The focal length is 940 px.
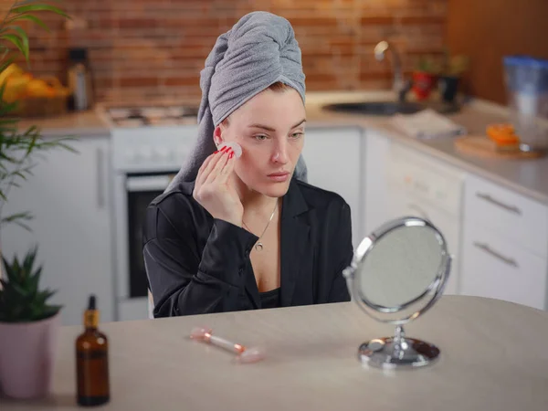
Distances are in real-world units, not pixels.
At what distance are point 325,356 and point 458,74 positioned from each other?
11.8ft

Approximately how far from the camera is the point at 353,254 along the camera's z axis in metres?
2.22

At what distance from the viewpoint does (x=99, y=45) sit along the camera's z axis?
15.4 feet

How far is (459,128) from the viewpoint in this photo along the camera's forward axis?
400 centimetres

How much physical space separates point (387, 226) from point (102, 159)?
270cm

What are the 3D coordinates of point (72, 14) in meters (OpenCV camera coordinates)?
(-0.98, -0.94, 4.59)

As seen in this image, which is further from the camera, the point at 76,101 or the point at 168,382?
the point at 76,101

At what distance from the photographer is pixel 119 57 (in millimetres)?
4719

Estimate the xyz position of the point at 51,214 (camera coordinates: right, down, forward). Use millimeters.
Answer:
(-959, 37, 4055)

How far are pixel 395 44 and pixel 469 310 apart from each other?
3429 millimetres

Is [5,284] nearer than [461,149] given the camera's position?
Yes

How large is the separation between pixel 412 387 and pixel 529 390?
0.59 feet

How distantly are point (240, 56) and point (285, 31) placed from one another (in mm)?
110

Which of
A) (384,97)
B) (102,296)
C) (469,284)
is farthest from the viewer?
(384,97)

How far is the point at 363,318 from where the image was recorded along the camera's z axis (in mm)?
1779

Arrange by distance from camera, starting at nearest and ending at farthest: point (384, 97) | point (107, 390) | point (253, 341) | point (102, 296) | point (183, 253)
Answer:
point (107, 390)
point (253, 341)
point (183, 253)
point (102, 296)
point (384, 97)

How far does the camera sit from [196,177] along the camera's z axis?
204 cm

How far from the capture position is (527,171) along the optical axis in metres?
3.30

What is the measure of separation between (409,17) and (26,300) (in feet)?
13.1

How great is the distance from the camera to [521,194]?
3.08 m

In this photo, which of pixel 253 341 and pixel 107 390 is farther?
pixel 253 341

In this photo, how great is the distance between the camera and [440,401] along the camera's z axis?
55.8 inches

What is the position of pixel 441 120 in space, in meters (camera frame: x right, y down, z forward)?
(0.72, -0.37, 4.04)
